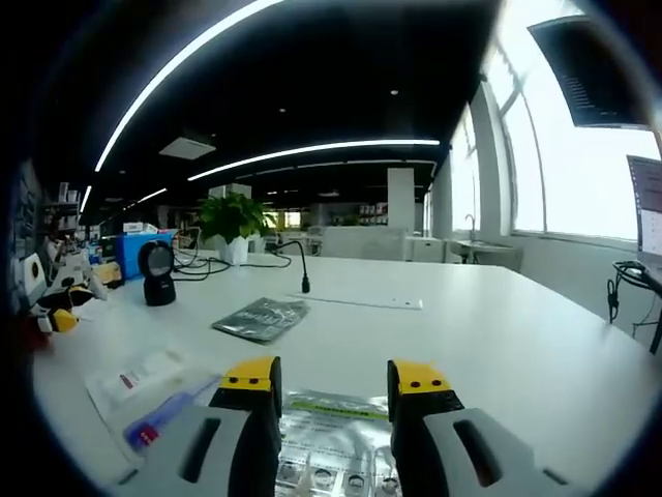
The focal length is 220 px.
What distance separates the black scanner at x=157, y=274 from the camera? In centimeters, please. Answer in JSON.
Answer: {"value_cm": 33.5}
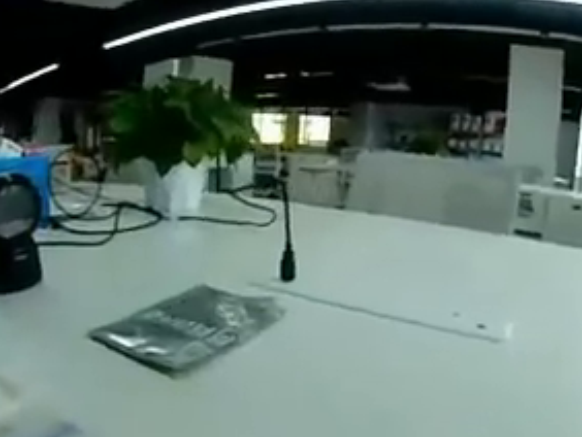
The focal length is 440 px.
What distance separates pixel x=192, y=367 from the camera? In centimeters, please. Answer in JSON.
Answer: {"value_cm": 30.9}
